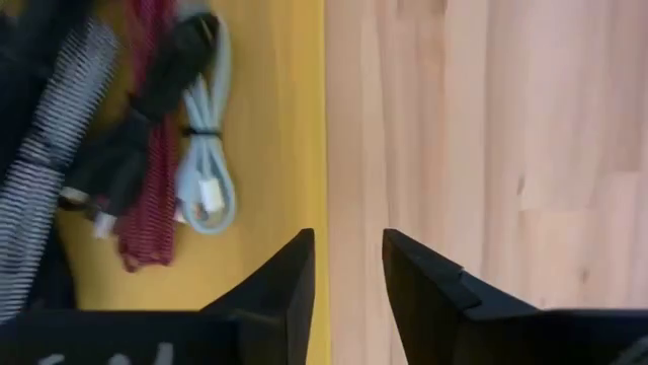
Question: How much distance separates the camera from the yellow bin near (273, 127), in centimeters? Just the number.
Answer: 18.2

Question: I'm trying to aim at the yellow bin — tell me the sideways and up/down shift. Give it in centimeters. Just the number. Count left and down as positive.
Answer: [3.7, -2.2]

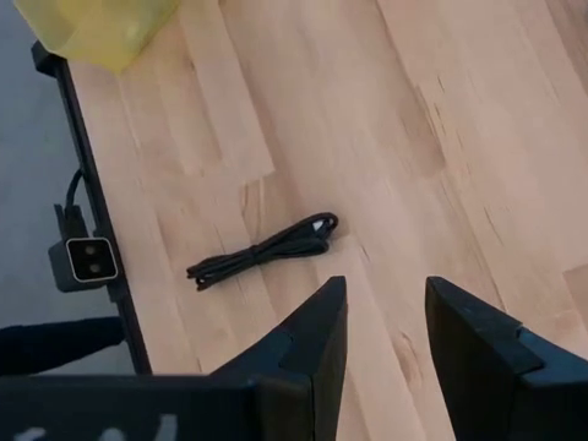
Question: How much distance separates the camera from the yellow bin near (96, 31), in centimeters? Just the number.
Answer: 36.3

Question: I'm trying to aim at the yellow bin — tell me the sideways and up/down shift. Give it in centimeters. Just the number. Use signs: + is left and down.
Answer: [24.9, -9.5]

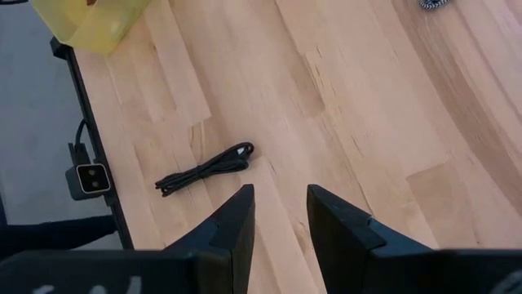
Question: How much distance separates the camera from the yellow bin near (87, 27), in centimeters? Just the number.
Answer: 36.4

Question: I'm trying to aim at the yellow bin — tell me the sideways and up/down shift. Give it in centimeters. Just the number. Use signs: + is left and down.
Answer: [25.0, -8.7]

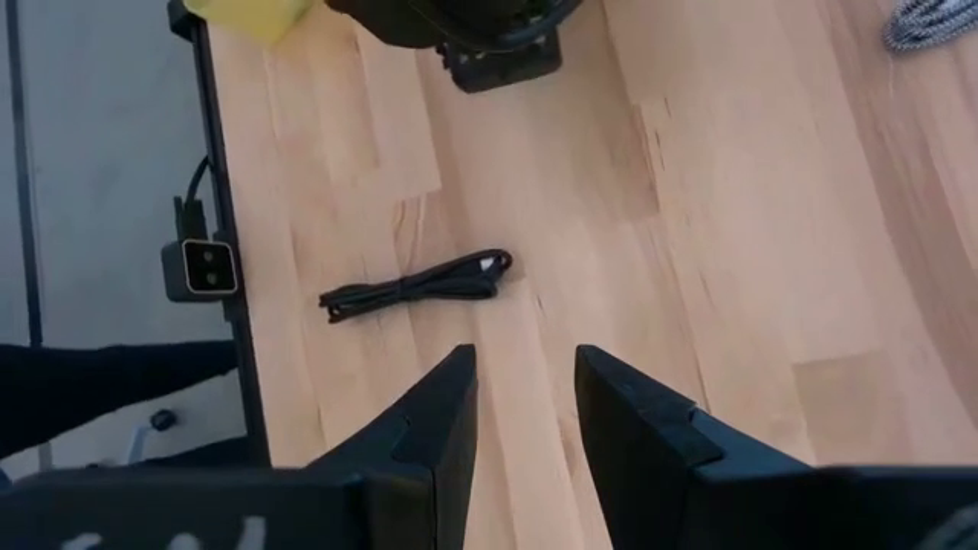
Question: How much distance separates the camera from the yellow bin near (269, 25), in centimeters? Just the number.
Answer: 40.5

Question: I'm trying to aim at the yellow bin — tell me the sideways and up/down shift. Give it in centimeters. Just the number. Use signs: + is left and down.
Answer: [18.9, -11.0]

